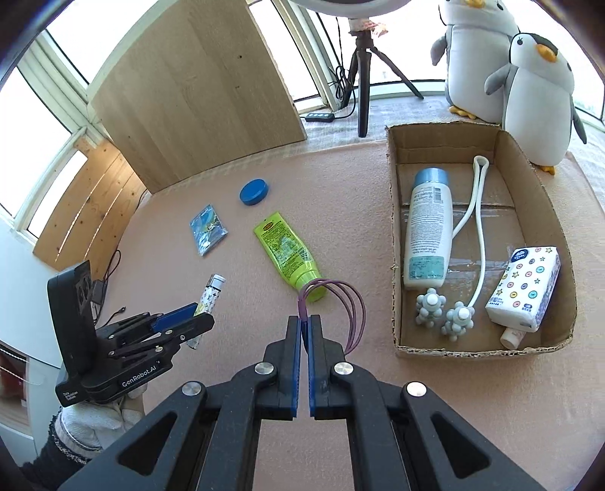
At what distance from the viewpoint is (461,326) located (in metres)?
0.14

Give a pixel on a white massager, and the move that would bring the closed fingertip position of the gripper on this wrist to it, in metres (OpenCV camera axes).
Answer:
[481,240], offset (0.178, -0.058, 0.055)

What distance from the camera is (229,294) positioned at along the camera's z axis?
0.29 m

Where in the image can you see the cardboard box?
(397, 212)

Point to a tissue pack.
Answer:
[526,287]

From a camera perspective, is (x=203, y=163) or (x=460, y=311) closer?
(x=460, y=311)

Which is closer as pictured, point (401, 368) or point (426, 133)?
point (401, 368)

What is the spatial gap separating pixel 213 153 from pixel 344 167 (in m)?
0.32

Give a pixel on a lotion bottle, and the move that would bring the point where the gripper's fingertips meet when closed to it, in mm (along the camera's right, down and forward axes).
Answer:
(427, 234), offset (107, -61, 54)

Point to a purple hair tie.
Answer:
(350, 310)

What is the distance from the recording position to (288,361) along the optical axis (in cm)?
8.4

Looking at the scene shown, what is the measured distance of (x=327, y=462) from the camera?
0.16 meters

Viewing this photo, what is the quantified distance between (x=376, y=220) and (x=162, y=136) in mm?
538

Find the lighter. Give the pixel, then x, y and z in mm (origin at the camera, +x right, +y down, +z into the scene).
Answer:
[212,293], at (-86, 29, 206)

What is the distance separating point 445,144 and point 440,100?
0.22 m

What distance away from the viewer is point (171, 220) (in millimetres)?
466

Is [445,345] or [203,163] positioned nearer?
[445,345]

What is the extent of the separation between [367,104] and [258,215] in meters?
0.26

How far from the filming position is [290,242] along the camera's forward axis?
0.28m

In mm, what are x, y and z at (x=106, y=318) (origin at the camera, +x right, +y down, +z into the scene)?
(-498, 142, 422)

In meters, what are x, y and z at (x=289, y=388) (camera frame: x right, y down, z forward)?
(-0.005, 0.043, 0.072)

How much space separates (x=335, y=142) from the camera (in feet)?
1.20

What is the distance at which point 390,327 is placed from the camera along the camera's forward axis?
20.2cm
